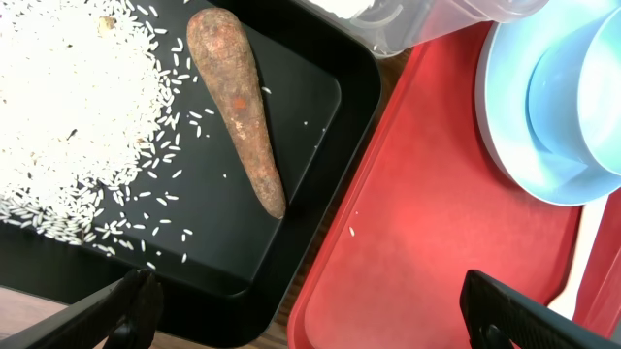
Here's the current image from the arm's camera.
(1) Which is farther from the spot the photo was taken from, pixel (x=362, y=324) or the black tub near (x=302, y=116)?
a. the black tub near (x=302, y=116)
b. pixel (x=362, y=324)
Solution: b
(2) what's the real distance the black tub near (x=302, y=116) to pixel (x=457, y=50)
a. 7 centimeters
b. 38 centimeters
c. 13 centimeters
d. 22 centimeters
Solution: c
(3) which one is more distant pixel (x=388, y=331) or pixel (x=56, y=299)
a. pixel (x=56, y=299)
b. pixel (x=388, y=331)
Solution: b
(4) Who is nearer to the camera, pixel (x=367, y=97) or pixel (x=457, y=50)?
a. pixel (x=457, y=50)
b. pixel (x=367, y=97)
Solution: b
